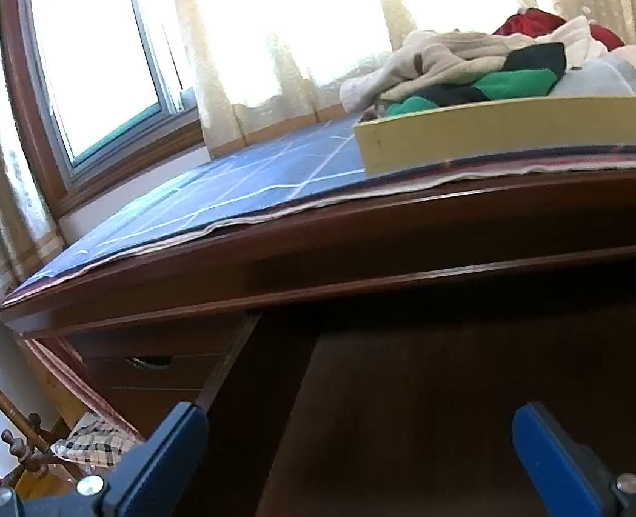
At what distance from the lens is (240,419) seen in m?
0.202

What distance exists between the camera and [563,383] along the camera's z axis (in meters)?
0.203

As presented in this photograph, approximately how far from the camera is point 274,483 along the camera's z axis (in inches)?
8.13

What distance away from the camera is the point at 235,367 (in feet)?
0.690

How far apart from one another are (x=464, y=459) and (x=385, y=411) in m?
0.069

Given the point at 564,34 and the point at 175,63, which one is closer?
the point at 564,34

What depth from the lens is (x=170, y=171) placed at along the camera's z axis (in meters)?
0.902

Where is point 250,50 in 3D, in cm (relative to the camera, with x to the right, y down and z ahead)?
(-14.6, -42.8, 66.8)

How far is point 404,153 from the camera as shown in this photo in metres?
0.181

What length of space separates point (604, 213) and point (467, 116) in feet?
0.275

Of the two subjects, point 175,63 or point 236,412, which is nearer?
point 236,412

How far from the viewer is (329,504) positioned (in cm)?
18.3

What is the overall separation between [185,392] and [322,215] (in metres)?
0.283

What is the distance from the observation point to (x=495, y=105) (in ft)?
0.515

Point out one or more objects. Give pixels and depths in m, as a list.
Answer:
- open drawer (461,431): 0.201 m

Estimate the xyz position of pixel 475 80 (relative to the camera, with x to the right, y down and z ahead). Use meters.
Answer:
(0.095, -0.115, 0.200)

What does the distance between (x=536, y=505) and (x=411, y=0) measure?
73.9cm

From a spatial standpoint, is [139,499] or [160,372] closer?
[139,499]
